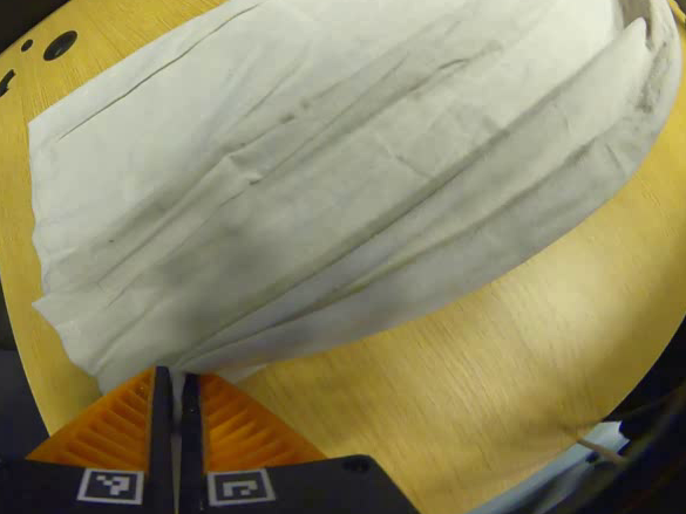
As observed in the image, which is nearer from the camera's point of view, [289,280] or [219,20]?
[289,280]

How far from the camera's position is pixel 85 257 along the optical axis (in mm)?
196

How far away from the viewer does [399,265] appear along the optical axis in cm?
18.8

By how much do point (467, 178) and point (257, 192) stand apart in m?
0.121

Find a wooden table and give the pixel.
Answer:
(487, 375)

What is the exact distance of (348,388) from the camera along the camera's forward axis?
189 mm

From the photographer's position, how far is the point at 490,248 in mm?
192

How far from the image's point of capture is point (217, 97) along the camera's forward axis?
236 mm

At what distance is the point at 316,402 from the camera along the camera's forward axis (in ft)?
0.610

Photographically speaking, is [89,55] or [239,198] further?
[89,55]

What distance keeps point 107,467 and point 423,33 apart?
32.5 centimetres

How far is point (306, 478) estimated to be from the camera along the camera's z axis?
0.078 meters

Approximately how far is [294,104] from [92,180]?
0.534 feet

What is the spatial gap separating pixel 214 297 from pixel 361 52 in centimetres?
21.3

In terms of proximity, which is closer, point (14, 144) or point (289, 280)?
point (289, 280)

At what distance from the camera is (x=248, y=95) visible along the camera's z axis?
0.758 feet

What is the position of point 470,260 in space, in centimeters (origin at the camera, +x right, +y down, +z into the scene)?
(6.9, 0.4, 19.1)

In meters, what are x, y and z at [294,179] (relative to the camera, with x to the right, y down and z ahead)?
(-0.026, -0.049, 0.208)
